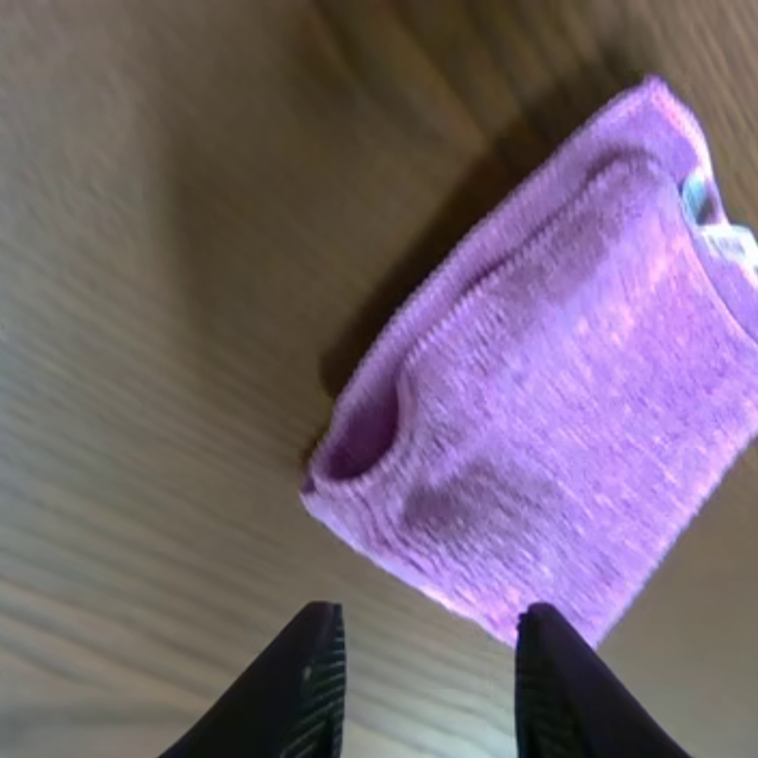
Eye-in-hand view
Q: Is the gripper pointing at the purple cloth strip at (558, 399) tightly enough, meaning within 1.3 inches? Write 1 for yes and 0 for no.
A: 0
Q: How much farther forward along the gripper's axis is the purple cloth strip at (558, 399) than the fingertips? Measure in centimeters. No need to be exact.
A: Roughly 13 centimeters ahead of the tips.
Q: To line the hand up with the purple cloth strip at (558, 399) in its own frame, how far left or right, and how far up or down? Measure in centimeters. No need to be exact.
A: It's 4 centimeters to the right and 3 centimeters down.
